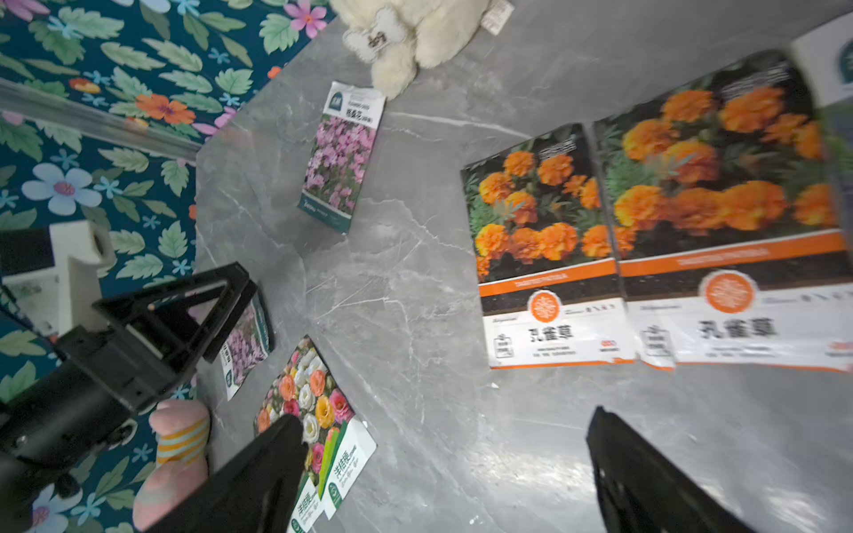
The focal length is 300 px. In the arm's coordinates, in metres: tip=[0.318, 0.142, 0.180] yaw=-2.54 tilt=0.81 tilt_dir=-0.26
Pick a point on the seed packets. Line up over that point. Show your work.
Seed packets: pixel (545, 239)
Where the gripper would land: (561, 353)
Offset right in the image: about -0.009 m
Offset up in the image: about 0.085 m
Image right, in the arm's axes = (cos(yaw), sin(yaw)) = (cos(-2.54), sin(-2.54)) = (-0.824, -0.566)
Image up, in the arm's axes = (-sin(yaw), cos(yaw)) = (0.566, -0.824)
Move = offset right * image right + offset up * image up = -0.009 * (-0.824, -0.566) + 0.085 * (0.566, -0.824) = (0.056, -0.065) m
Target = tip + move = (0.318, 0.142) + (0.056, -0.065) = (0.374, 0.077) m
Length of the move = sqrt(0.056^2 + (-0.065)^2) = 0.086 m
Lined up before moving (within 0.02 m)? 0.086 >= 0.02, so no
